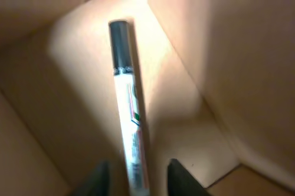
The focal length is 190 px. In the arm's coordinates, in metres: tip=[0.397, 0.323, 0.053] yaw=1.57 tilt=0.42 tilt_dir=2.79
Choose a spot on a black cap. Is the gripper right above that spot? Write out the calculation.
Black cap: at (121, 46)
Spot straight below the gripper: (129, 153)
Offset right in the picture: about -0.007 m
Offset up in the picture: about 0.072 m
Picture right, in the arm's axes = (cos(yaw), sin(yaw)) = (cos(1.57), sin(1.57)) = (0.001, 1.000)
Picture up, in the arm's axes = (-sin(yaw), cos(yaw)) = (-1.000, 0.001)
Move = offset right * picture right + offset up * picture up = -0.007 * (0.001, 1.000) + 0.072 * (-1.000, 0.001) = (-0.072, -0.007) m
New position = tip + move = (0.397, 0.323) + (-0.072, -0.007) = (0.325, 0.316) m
Length of the move = sqrt((-0.072)^2 + (-0.007)^2) = 0.072 m
Lined up (within 0.02 m)? 0.072 >= 0.02, so no
